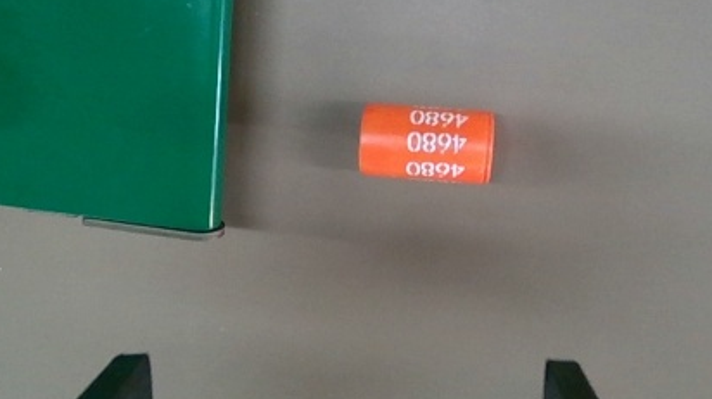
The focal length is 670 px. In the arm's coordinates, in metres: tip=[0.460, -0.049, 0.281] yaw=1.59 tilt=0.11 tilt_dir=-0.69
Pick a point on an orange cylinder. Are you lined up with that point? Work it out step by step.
Orange cylinder: pixel (429, 145)
Where the gripper would land: (404, 155)
Offset right in the image ≈ 0.015 m
Offset up in the image ≈ 0.006 m
Image right, in the arm's axes = (cos(yaw), sin(yaw)) = (cos(1.59), sin(1.59)) = (-0.019, 1.000)
Image up, in the arm's axes = (-sin(yaw), cos(yaw)) = (-1.000, -0.019)
Move = offset right × image right + offset up × image up = 0.015 × (-0.019, 1.000) + 0.006 × (-1.000, -0.019) = (-0.006, 0.015) m
New position = tip + move = (0.460, -0.049) + (-0.006, 0.015) = (0.454, -0.034) m
Distance to move = √((-0.006)² + 0.015²) = 0.016 m
Lined up (within 0.02 m)? 0.016 < 0.02, so yes
